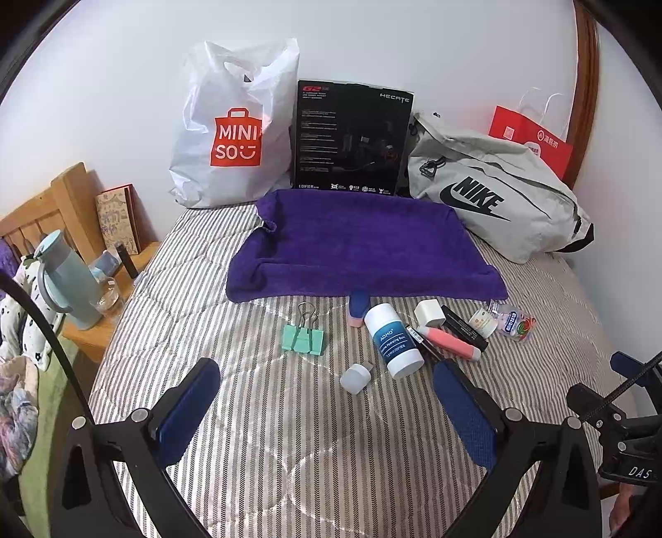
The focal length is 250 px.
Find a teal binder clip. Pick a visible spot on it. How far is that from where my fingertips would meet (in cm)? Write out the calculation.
Where the fingertips would meet: at (326, 353), depth ≈ 13.1 cm
Teal binder clip: at (302, 339), depth ≈ 25.5 cm
Ahead = object depth − fingertip depth = 25.5 − 13.1 = 12.4 cm
Right of the fingertips ≈ -2.5 cm
Down from the fingertips ≈ 1.8 cm
Total distance = √(ahead² + right² + down²) = √(12.4² + (-2.5)² + 1.8²) = 12.8 cm
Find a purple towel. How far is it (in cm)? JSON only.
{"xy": [320, 243], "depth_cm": 37.4}
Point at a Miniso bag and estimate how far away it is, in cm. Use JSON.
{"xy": [233, 150], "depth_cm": 35.1}
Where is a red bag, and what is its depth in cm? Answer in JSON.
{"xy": [513, 126], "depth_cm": 35.1}
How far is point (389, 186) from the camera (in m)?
0.487
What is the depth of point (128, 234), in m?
0.571
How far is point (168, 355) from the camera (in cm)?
23.8
